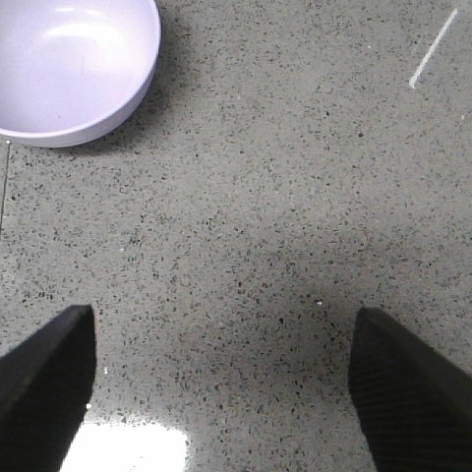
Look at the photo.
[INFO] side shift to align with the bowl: 0.115 m left
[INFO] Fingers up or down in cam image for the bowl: Up
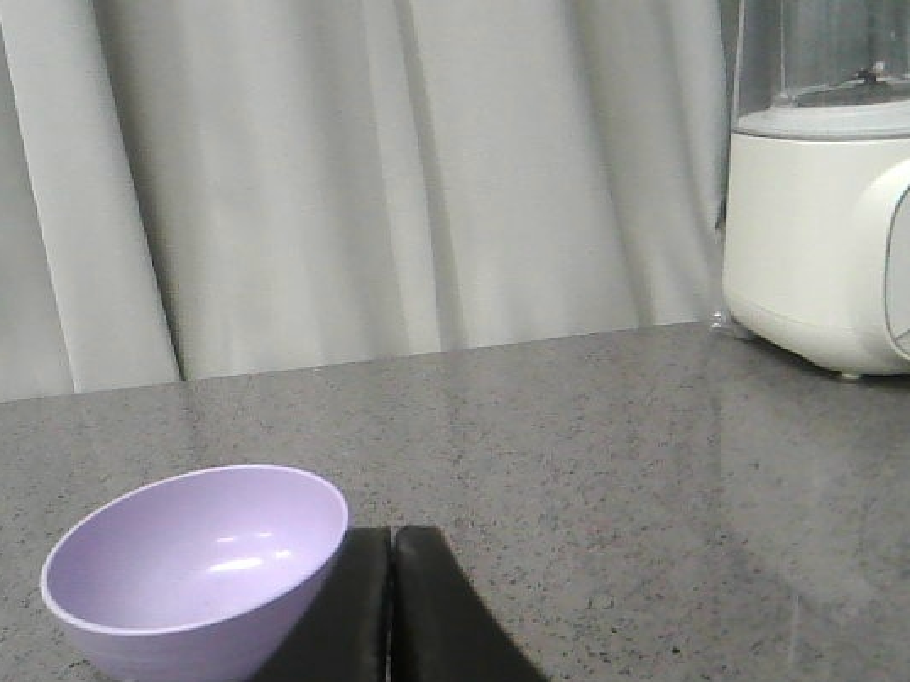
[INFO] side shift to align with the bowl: 0.102 m left
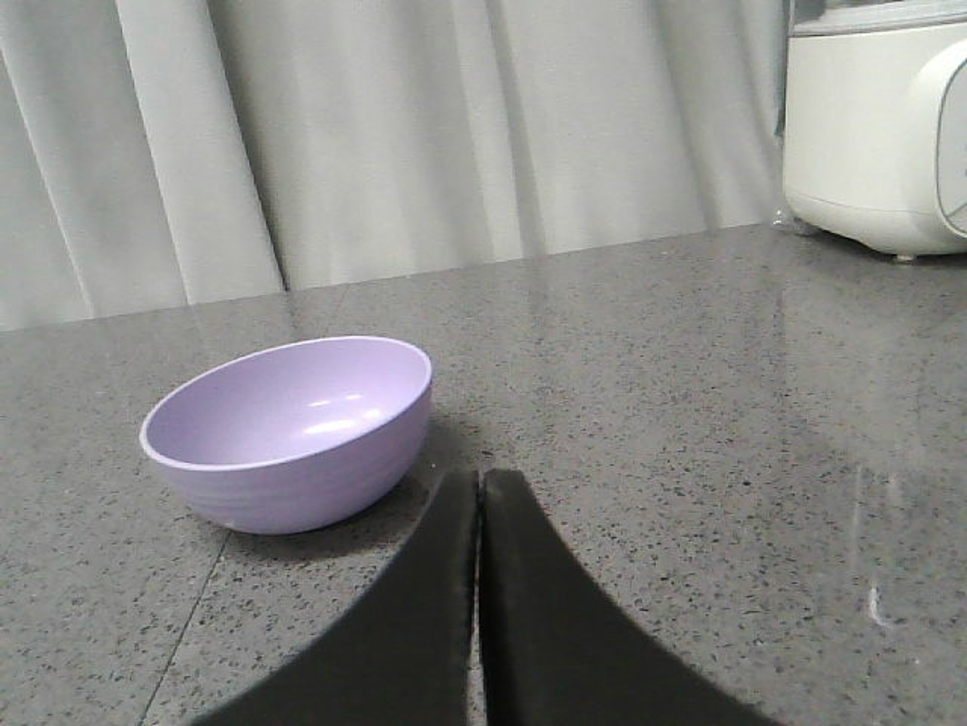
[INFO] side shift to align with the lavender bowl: 0.099 m left
